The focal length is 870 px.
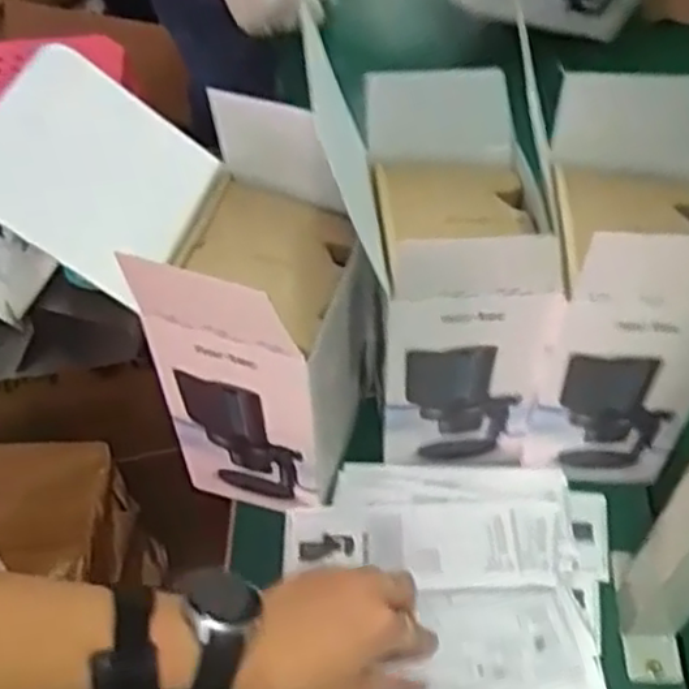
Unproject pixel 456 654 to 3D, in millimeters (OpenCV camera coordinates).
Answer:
(76, 211, 588)

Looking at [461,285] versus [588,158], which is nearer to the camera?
[461,285]

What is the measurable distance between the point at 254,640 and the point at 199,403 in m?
0.189

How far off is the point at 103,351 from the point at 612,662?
0.768 metres

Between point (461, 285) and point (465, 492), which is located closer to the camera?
point (461, 285)

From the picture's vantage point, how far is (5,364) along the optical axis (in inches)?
44.90

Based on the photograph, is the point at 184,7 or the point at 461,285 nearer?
the point at 461,285

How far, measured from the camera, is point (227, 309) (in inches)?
20.13

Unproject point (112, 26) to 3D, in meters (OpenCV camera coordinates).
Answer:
(-0.452, -0.620, 1.741)

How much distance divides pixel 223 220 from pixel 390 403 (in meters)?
0.180

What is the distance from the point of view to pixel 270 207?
0.642m

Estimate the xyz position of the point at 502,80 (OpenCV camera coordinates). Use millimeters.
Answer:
(110, -182, 605)

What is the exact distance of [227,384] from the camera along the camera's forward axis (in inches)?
22.98

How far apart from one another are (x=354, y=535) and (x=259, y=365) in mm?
198

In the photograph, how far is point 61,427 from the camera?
1.092 metres

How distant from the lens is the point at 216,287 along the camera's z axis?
0.493 m

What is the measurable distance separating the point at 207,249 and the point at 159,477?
0.640 m

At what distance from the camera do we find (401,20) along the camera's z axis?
1286mm

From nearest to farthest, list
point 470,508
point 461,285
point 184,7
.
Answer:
point 461,285 < point 470,508 < point 184,7

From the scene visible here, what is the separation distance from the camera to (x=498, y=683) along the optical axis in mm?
572

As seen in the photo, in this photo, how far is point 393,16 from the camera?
1286mm

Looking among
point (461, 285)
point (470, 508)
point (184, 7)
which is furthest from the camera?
point (184, 7)

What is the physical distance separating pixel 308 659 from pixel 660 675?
305 millimetres
